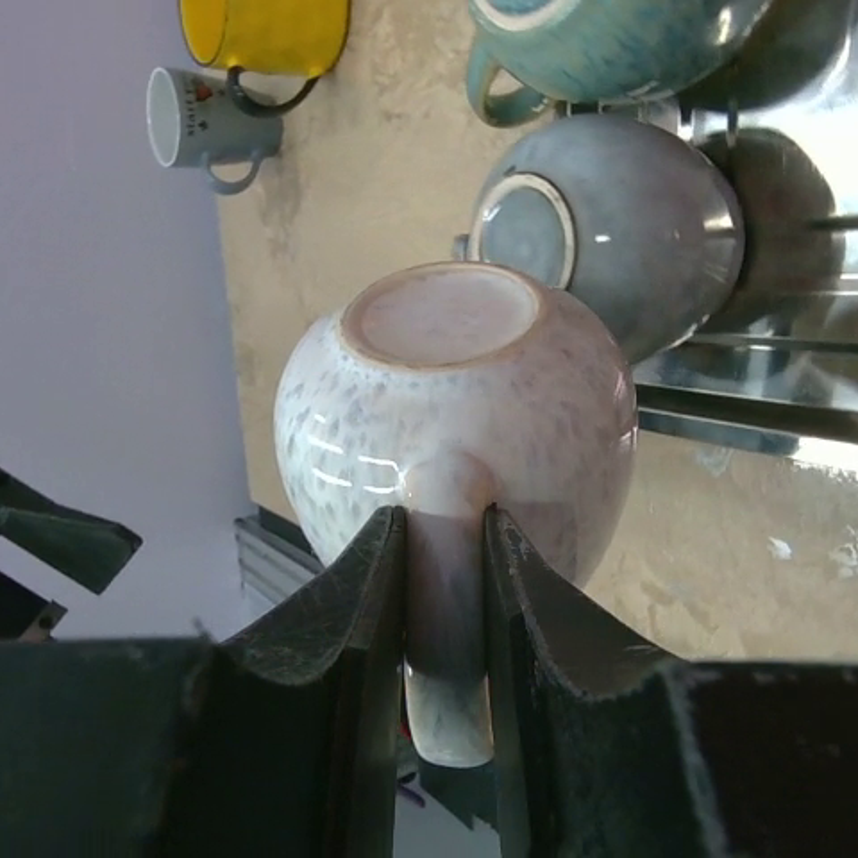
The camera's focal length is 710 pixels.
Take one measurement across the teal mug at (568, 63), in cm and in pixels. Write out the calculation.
Physical size ~ 9.9 cm
Edges: (469, 63), (724, 63)
Size in the image = 724 - 469 = 255 px
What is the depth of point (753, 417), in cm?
28.7
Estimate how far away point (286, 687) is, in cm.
4.2
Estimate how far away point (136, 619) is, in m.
0.743
